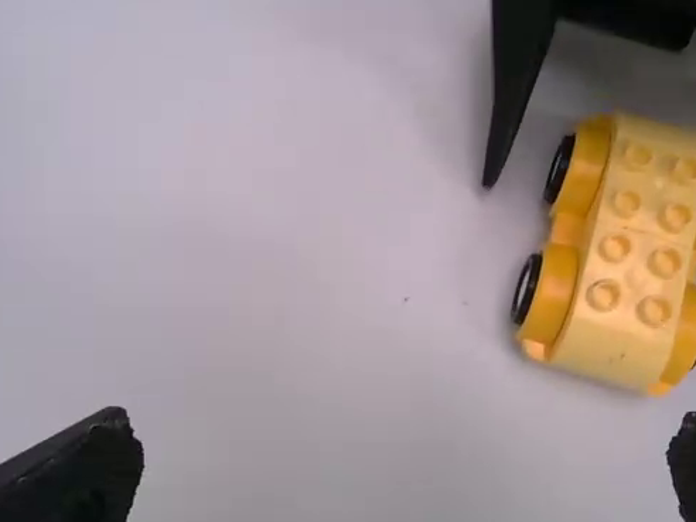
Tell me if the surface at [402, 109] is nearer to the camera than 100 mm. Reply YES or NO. NO.
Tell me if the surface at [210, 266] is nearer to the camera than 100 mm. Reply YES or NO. NO.
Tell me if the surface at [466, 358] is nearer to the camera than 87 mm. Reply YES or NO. NO.
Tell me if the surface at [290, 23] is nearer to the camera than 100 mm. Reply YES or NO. NO.
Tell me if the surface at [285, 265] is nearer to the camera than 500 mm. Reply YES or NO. YES.
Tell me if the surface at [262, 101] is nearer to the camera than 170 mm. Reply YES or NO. NO.
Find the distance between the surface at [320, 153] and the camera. 232 mm.
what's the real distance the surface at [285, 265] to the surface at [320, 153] 49 mm.
